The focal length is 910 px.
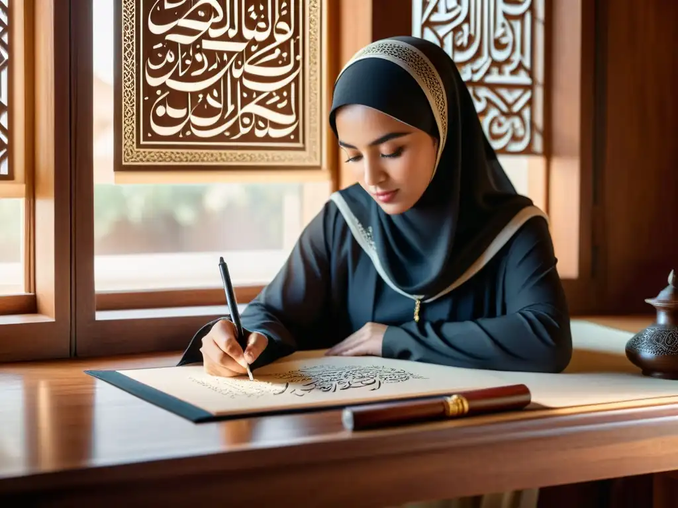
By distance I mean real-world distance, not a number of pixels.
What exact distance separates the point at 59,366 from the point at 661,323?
54.8 inches

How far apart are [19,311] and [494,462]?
54.7 inches

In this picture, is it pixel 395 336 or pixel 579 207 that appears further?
pixel 579 207

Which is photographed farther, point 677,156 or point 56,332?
point 677,156

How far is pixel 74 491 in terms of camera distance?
4.22 ft

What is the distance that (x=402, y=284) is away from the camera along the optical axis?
2186 mm

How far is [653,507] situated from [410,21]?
154cm

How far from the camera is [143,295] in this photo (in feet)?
8.43

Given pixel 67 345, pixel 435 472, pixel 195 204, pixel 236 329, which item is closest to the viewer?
pixel 435 472

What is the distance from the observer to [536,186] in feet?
10.00

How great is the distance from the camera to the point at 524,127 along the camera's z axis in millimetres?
2953

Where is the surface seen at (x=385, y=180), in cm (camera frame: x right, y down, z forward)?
(10, -17, 205)

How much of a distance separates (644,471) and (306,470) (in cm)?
72

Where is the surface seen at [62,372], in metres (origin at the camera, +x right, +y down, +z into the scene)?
(-0.63, 0.27, 2.07)

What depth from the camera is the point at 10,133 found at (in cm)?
236

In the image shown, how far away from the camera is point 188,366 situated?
2055mm

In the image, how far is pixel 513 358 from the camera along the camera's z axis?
201cm

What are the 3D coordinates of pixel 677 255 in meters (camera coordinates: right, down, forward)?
(1.17, 0.01, 3.13)

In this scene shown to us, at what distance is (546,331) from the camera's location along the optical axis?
79.0 inches

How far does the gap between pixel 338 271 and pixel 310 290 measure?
9cm

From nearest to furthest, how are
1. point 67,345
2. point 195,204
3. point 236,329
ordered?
point 236,329
point 67,345
point 195,204

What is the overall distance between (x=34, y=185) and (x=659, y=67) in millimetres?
2041
